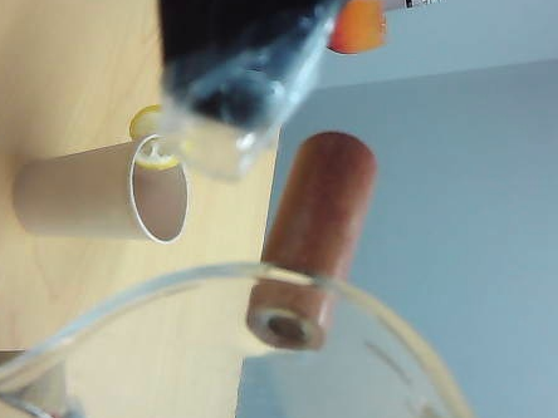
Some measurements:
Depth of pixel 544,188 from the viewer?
196.7 cm, roughly.
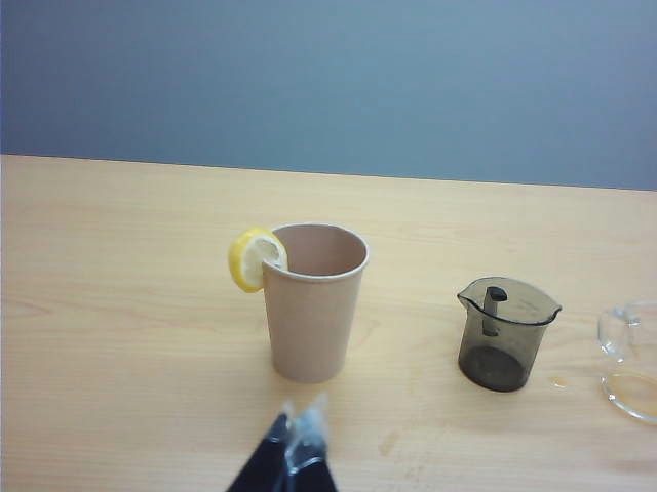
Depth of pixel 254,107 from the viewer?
67.3 cm, roughly.
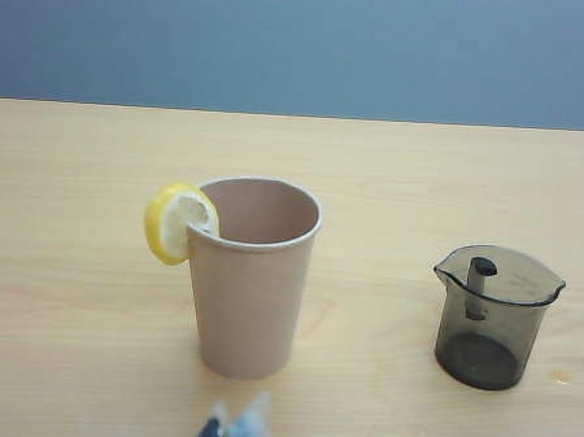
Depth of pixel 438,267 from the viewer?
32.7 cm, roughly.
